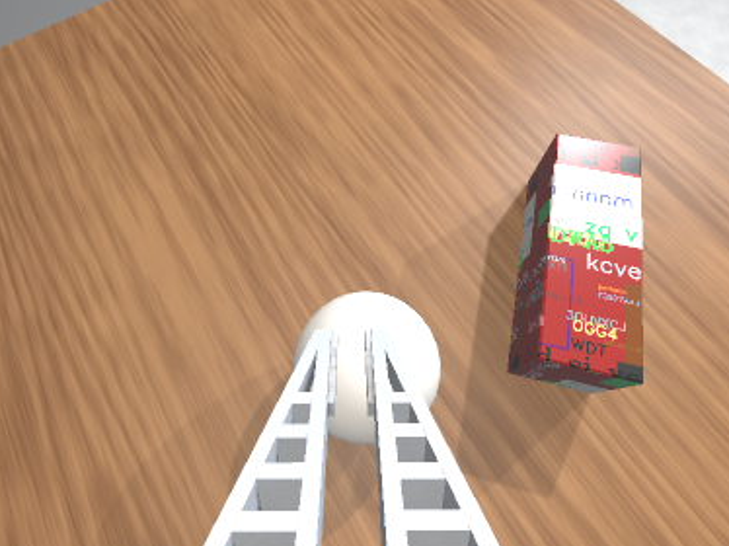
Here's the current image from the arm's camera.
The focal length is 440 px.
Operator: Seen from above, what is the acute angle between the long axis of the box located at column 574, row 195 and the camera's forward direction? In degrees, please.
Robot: 18°.
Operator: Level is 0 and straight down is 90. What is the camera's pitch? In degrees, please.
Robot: 71°.
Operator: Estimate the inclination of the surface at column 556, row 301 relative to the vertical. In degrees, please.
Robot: 89°.
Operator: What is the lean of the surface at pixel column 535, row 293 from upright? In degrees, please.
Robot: 1°.
